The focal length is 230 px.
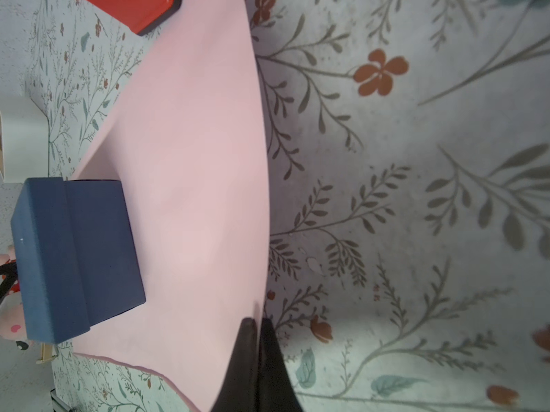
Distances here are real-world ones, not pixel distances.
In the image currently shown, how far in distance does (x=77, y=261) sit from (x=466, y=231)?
0.268m

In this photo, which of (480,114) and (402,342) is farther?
(402,342)

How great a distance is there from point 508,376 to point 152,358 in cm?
27.0

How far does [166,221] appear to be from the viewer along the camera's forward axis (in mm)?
187

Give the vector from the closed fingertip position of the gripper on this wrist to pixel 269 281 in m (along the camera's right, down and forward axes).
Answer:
(0.003, -0.007, 0.045)

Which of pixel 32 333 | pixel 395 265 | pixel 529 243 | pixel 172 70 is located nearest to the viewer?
pixel 529 243

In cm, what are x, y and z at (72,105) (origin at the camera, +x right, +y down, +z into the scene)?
(-30.1, -13.9, 31.5)

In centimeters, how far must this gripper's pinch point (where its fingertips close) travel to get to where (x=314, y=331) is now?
4.5

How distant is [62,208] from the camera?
7.51 inches

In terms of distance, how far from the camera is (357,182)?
0.359 ft

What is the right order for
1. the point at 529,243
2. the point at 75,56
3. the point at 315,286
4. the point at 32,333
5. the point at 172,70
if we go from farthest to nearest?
the point at 75,56 > the point at 32,333 > the point at 172,70 > the point at 315,286 > the point at 529,243

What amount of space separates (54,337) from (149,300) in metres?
0.072

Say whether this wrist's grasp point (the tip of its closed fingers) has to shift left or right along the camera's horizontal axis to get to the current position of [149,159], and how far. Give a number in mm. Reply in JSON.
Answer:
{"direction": "left", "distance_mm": 105}

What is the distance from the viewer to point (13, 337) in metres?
0.435

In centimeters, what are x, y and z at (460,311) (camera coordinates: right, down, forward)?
(7.0, 3.7, 9.4)

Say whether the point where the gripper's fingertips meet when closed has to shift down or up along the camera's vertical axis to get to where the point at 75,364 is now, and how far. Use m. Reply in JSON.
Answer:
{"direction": "down", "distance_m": 0.235}

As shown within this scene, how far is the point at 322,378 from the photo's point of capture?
128mm

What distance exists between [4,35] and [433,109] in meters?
0.799

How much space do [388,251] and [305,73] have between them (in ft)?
0.292

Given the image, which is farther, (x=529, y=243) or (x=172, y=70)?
(x=172, y=70)

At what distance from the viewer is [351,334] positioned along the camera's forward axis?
117 mm

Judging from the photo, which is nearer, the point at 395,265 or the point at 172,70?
the point at 395,265

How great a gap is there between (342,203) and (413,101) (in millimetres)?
47

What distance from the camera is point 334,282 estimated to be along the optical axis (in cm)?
12.0

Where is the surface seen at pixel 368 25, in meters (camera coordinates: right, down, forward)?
(0.039, -0.072, 0.101)

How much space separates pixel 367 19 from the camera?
10.1 cm

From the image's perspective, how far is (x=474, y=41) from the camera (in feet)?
0.277
